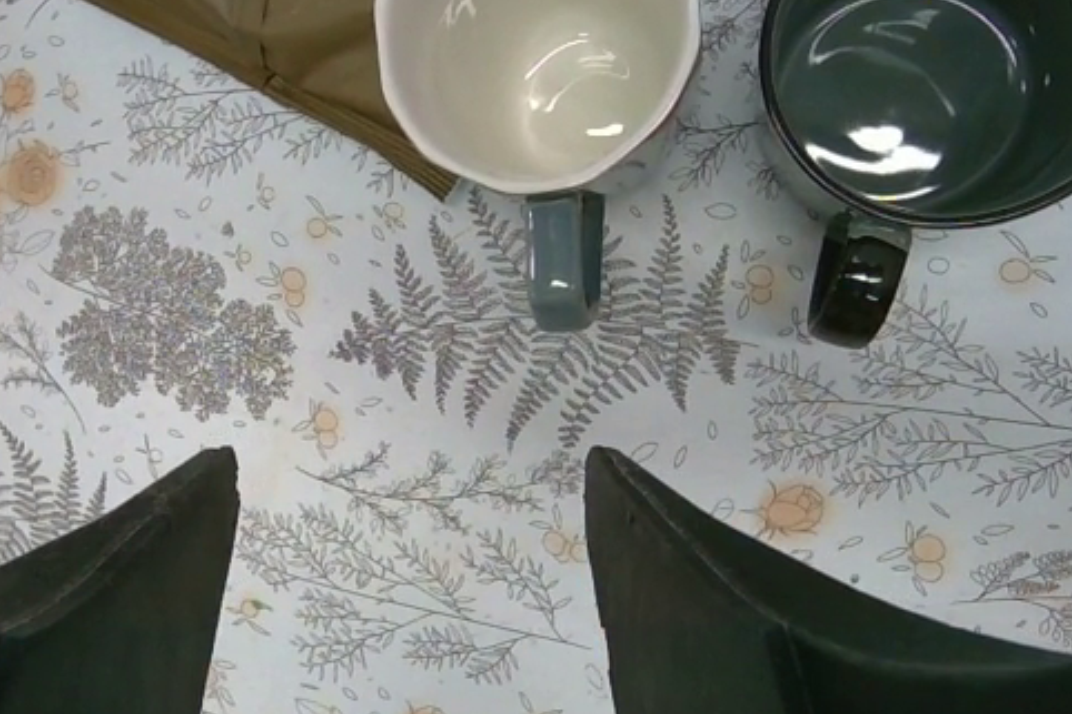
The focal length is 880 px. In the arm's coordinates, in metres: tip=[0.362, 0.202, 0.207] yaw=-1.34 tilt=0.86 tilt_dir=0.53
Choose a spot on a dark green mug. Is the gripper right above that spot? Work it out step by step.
Dark green mug: at (941, 58)
Spot straight below the gripper: (580, 374)
Gap right in the image: about 0.116 m
Gap up in the image: about 0.105 m
Image right, in the arm's axes = (cos(yaw), sin(yaw)) = (cos(-1.34), sin(-1.34)) = (0.229, -0.973)
Image up, in the arm's axes = (-sin(yaw), cos(yaw)) = (0.973, 0.229)
Move = gap right * image right + gap up * image up = 0.116 * (0.229, -0.973) + 0.105 * (0.973, 0.229) = (0.129, -0.089) m
Target = tip + move = (0.362, 0.202) + (0.129, -0.089) = (0.491, 0.113) m
Distance to move = sqrt(0.129^2 + (-0.089)^2) = 0.157 m
Lined up (within 0.02 m)? 0.157 >= 0.02, so no
